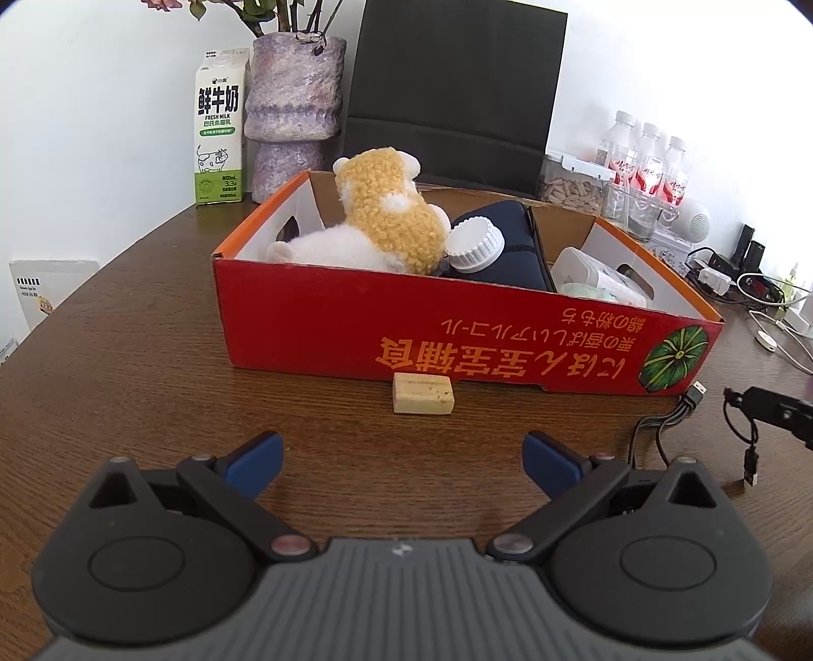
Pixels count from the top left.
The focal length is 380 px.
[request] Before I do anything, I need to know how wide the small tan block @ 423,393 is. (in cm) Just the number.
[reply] 2
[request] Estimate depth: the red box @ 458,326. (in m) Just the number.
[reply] 0.19
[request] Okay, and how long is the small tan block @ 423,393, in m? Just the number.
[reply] 0.03
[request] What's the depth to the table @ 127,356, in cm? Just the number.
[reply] 20
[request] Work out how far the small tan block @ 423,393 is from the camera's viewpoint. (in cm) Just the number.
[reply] 20
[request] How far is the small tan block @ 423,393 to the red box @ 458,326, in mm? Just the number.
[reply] 39
